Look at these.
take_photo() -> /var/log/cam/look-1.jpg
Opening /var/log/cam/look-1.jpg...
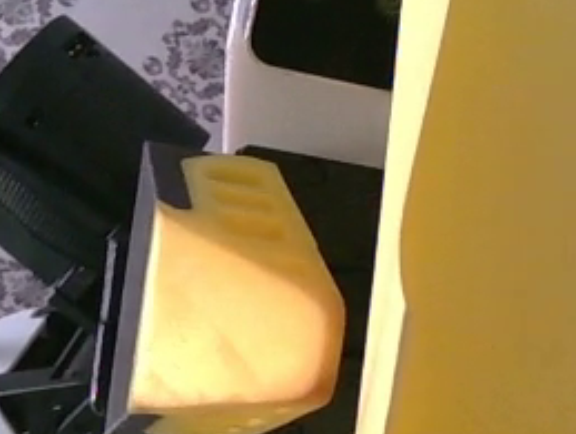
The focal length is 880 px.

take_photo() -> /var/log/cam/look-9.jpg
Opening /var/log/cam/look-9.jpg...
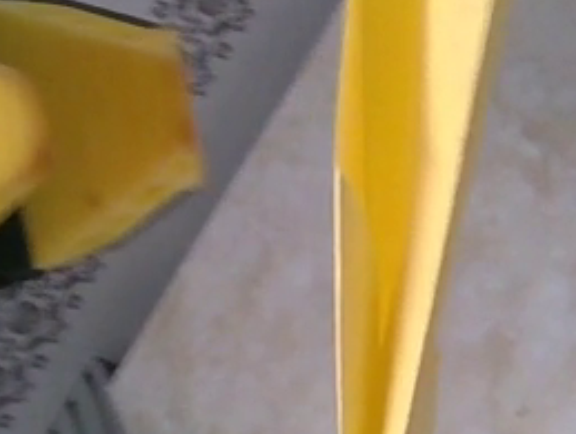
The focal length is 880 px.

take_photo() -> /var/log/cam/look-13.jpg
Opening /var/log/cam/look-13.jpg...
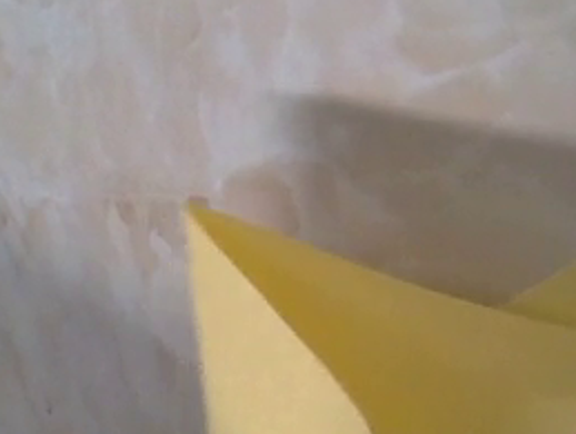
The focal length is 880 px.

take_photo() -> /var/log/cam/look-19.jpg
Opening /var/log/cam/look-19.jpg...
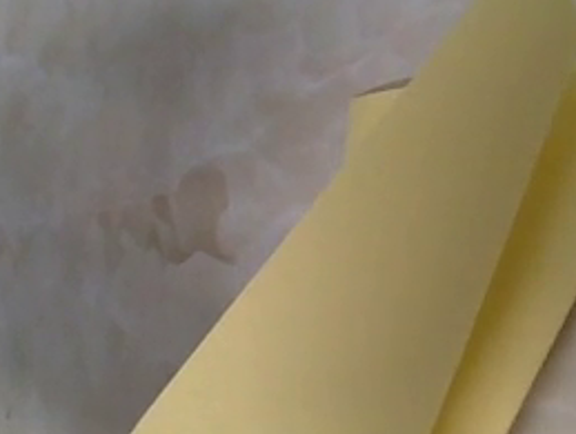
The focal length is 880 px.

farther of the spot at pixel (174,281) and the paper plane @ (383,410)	the spot at pixel (174,281)
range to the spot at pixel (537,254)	6 inches
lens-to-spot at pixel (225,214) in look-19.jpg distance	9 inches
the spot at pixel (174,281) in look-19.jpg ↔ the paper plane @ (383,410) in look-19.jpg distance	5 inches
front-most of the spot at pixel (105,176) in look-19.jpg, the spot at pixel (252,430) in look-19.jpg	the spot at pixel (252,430) in look-19.jpg
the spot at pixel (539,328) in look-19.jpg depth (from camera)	6 inches
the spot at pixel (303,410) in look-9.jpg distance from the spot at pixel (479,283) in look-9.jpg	5 inches
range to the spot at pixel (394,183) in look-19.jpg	5 inches
